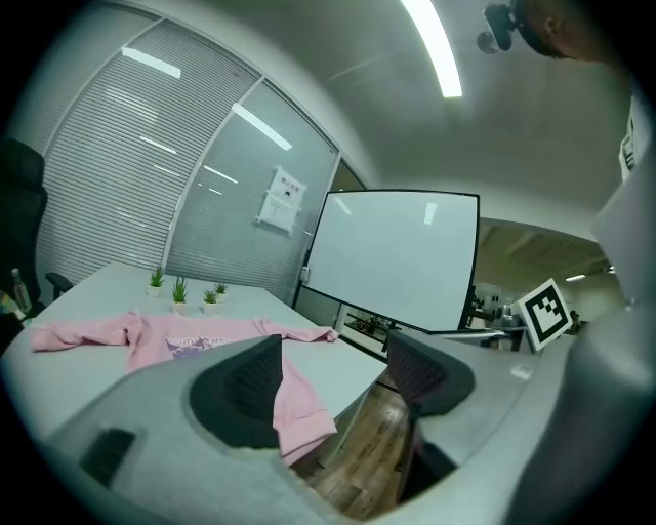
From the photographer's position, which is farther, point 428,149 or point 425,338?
point 428,149

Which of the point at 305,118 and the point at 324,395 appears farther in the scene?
the point at 305,118

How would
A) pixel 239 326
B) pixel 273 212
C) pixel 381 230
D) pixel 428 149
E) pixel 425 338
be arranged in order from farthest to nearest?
pixel 428 149
pixel 273 212
pixel 381 230
pixel 239 326
pixel 425 338

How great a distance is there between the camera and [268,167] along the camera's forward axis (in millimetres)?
1054

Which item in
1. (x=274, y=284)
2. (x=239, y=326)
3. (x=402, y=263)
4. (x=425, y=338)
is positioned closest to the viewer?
(x=425, y=338)

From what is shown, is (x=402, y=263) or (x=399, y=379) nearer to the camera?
(x=399, y=379)

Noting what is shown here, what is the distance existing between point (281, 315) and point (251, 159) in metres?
1.096

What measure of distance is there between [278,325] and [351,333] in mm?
2000

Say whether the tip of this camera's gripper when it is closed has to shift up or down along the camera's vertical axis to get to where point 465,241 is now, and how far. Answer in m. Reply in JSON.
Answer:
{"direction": "up", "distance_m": 0.164}

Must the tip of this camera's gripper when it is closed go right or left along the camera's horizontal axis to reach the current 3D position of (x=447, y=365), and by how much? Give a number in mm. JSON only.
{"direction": "right", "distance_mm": 37}

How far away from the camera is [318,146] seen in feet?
4.493

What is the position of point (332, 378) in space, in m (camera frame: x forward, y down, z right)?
(0.370, 0.334, -0.001)

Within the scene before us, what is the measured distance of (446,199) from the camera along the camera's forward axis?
0.852 m

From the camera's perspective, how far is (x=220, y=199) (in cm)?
86.0

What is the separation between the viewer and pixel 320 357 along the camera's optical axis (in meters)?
0.466

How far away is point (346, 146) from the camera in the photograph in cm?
167.4

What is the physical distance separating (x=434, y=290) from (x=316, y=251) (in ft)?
3.046

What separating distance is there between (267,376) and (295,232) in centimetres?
139.8

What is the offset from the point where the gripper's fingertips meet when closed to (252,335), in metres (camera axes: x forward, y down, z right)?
(0.344, 0.202, -0.277)

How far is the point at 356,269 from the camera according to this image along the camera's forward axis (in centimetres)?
109.6

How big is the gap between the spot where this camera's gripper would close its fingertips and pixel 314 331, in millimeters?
554

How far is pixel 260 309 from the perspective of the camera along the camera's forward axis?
2.360 feet

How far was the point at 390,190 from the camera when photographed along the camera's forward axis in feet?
3.525

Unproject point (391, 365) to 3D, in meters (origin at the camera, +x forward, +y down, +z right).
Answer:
(0.088, 0.071, 0.039)

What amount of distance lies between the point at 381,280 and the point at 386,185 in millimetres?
2172

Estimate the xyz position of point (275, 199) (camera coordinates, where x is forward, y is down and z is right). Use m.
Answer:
(1.153, -0.487, -0.464)

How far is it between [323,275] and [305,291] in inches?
22.65
